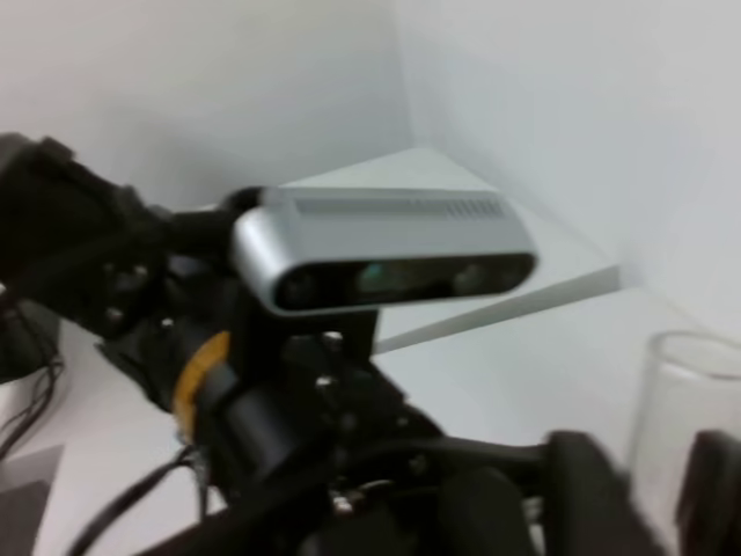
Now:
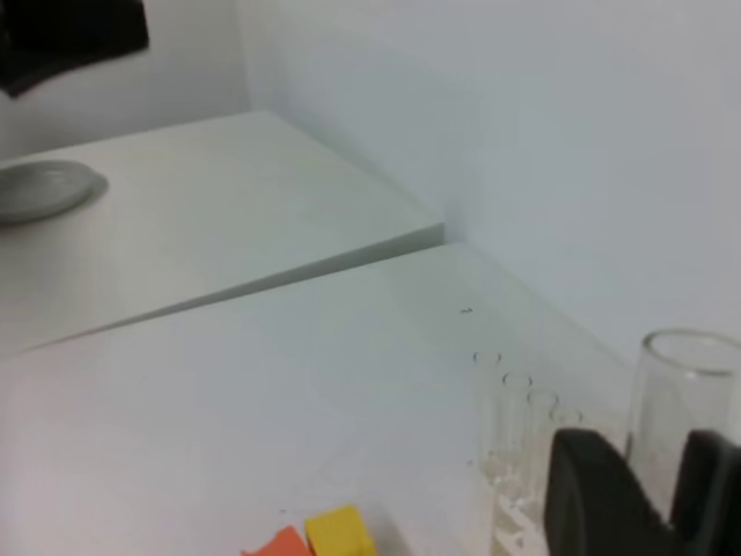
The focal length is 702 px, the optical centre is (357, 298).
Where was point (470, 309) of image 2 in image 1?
[646, 370]
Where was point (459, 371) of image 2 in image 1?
[630, 449]
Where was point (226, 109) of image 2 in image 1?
[390, 146]
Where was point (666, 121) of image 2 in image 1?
out of view
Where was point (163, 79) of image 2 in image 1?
[329, 122]
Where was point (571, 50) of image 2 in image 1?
out of view
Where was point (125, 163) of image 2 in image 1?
hidden
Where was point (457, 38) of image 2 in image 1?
[625, 57]
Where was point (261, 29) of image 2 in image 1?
[422, 64]
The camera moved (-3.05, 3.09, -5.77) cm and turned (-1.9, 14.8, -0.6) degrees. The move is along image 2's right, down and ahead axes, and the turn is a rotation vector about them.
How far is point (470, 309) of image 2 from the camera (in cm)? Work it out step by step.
Match in image 1: (646, 370)
Lens distortion: small
Without the rotation = (646, 370) rotated by (1.9, -14.8, 0.6) degrees = (449, 344)
Shift in y = 344 − 309 = 35 px
Pixels from centre = 344 − 298 = 46 px
Depth = (focal length × move down − pixels from centre × move ahead) / shift = (702 × 3.09 − 46 × (-5.77)) / 35 = (2169.18 − (-265.42)) / 35 = 2434.6 / 35 = 69.6 cm
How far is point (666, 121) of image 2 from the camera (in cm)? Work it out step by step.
Match in image 1: out of view, so can't triangulate
Depth by eye ≈ 51.1 cm
